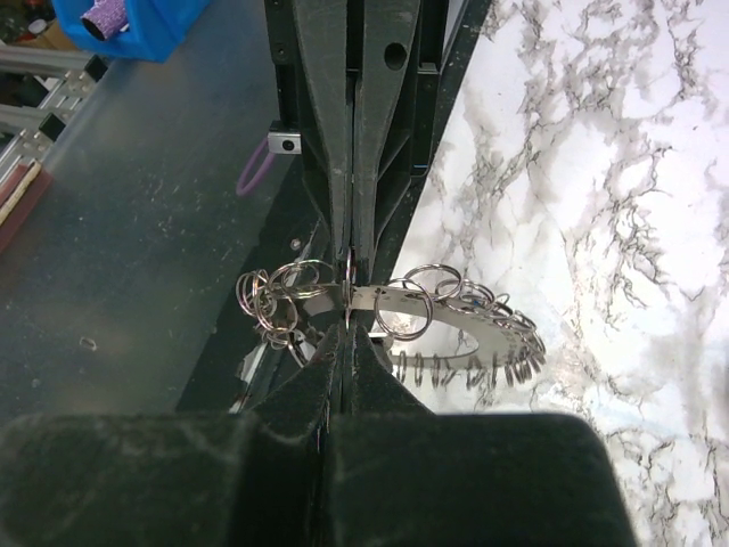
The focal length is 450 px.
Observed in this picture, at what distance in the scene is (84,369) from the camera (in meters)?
0.457

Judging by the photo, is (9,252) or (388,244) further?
(9,252)

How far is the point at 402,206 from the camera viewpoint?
1.519 feet

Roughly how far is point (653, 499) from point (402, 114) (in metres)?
0.318

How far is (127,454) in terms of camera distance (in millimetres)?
32

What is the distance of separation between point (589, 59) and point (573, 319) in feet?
1.015

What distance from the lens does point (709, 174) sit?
1.332 ft

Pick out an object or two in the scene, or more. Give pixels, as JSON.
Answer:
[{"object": "keyring", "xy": [478, 336]}]

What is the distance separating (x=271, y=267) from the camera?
461mm

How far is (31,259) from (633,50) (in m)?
0.740

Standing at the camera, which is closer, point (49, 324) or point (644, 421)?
point (644, 421)

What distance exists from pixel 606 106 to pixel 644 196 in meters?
0.115

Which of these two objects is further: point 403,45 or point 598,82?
point 598,82

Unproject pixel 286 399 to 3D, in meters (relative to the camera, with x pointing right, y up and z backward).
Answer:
(-0.016, -0.024, -0.087)

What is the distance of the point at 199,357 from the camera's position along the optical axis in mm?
435

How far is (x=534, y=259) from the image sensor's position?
1.335 ft

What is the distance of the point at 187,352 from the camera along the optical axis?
440 millimetres

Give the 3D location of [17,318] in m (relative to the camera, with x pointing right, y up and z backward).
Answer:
(-0.399, -0.048, -0.504)
